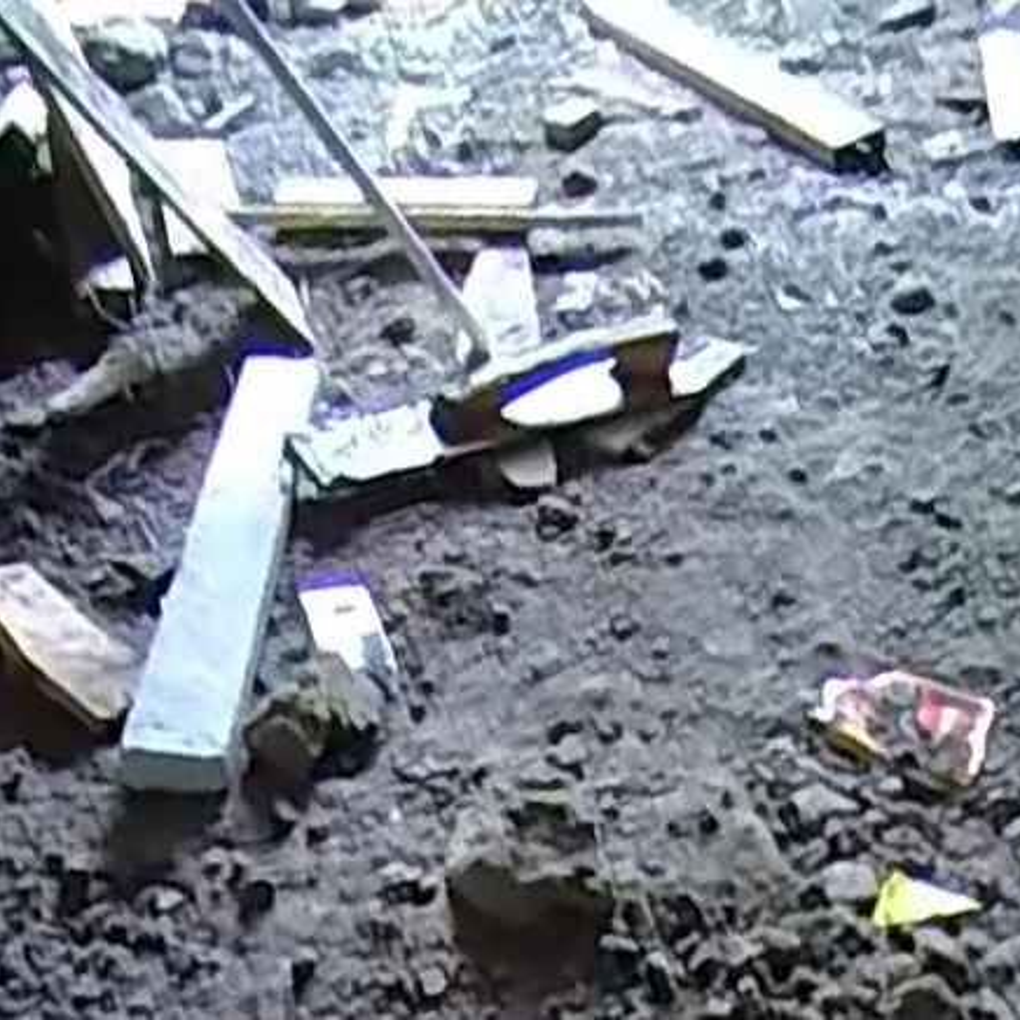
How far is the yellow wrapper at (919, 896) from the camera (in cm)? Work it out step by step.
Opposite edges: (887, 876), (980, 910)
Physical span ≈ 6.1 cm
Apparent span = √((980 - 887)² + (910 - 876)²) = 99 px
Focal length ≈ 1530 px
Depth = focal length × physical span / apparent span = 1530 × 6.1 / 99 = 94.3 cm
